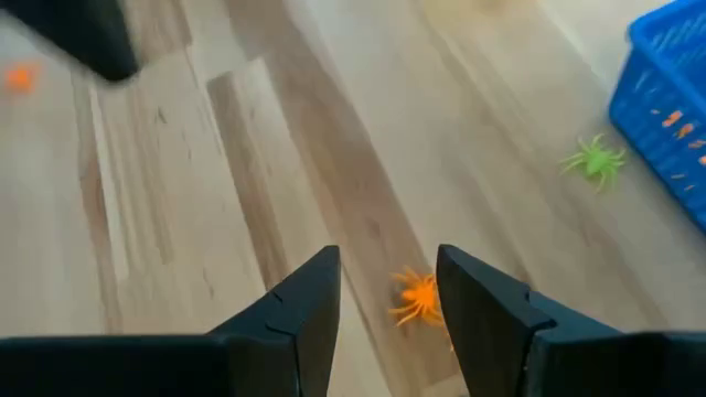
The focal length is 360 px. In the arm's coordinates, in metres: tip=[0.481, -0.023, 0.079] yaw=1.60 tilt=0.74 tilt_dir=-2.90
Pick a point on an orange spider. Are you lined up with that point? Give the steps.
Orange spider: pixel (420, 297)
Spot straight below the gripper: (408, 291)
Error right in the picture ~ 0.006 m
Error up in the picture ~ -0.003 m
Picture right, in the arm's axes = (cos(yaw), sin(yaw)) = (cos(1.60), sin(1.60)) = (-0.029, 1.000)
Picture up, in the arm's axes = (-sin(yaw), cos(yaw)) = (-1.000, -0.029)
Move = error right * picture right + error up * picture up = 0.006 * (-0.029, 1.000) + (-0.003) * (-1.000, -0.029) = (0.003, 0.006) m
New position = tip + move = (0.481, -0.023) + (0.003, 0.006) = (0.484, -0.017) m
Length of the move = sqrt(0.003**2 + 0.006**2) = 0.007 m
Lined up (within 0.02 m)? 0.007 < 0.02, so yes
